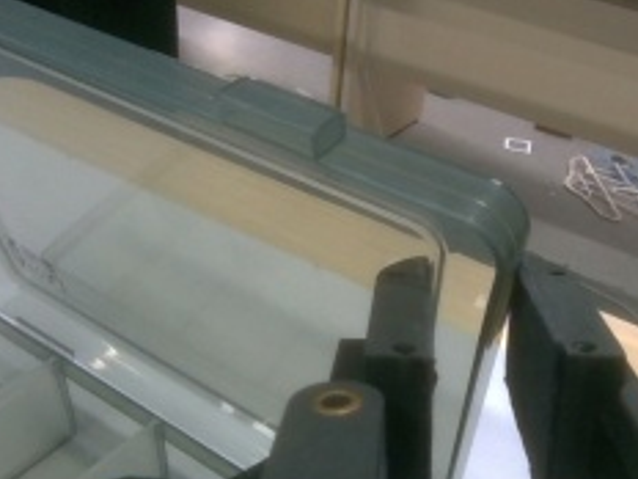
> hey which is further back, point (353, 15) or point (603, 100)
Point (353, 15).
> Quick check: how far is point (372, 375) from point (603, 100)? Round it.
5 feet.
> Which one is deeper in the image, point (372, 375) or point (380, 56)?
Point (380, 56).
